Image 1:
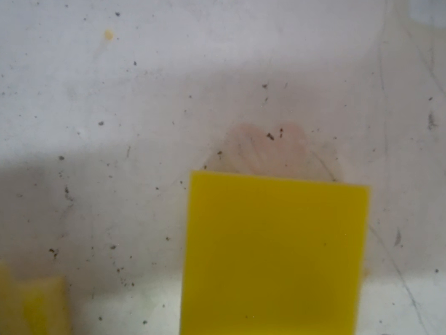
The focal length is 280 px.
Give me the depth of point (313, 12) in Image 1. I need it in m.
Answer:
0.135 m.
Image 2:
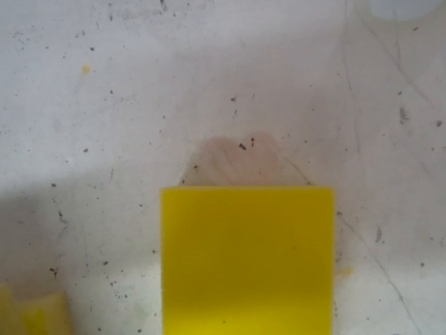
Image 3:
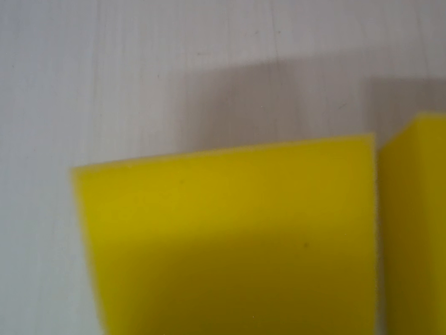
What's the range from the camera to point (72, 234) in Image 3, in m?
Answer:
0.128 m.
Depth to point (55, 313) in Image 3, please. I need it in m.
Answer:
0.120 m.
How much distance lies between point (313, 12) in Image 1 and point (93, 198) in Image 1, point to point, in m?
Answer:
0.131 m.
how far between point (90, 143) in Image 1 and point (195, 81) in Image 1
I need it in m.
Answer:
0.055 m.
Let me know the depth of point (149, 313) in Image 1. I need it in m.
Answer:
0.136 m.
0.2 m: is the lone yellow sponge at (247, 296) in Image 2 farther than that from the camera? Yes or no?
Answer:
No.
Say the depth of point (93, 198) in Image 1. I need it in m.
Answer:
0.137 m.
